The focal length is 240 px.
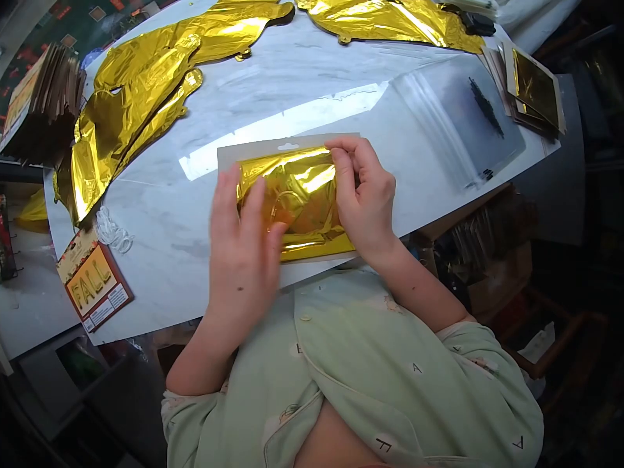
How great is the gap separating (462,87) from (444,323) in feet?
1.278

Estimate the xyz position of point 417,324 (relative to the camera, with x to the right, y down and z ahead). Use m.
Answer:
(0.124, 0.108, 0.250)

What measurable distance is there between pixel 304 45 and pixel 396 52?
148mm

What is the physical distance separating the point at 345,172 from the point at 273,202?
94 millimetres

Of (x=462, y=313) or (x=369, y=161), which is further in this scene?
(x=462, y=313)

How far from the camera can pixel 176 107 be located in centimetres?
27.6

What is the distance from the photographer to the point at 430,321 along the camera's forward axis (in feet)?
0.958

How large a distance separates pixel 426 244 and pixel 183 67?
2.283ft

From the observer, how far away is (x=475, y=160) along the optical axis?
0.308 metres

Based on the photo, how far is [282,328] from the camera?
0.272m

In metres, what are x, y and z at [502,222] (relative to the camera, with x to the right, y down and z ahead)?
(0.655, -0.031, 0.630)

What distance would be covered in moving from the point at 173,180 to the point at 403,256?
321 millimetres

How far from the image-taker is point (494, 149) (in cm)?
30.9

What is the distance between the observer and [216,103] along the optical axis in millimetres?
283

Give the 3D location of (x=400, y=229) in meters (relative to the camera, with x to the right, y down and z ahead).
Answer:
(0.120, -0.005, 0.309)

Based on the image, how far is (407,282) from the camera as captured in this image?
0.920 feet

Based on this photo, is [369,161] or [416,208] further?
[416,208]

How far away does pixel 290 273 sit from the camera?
0.305 m

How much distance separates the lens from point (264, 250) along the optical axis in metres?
0.234

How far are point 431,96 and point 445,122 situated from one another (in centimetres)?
4.7
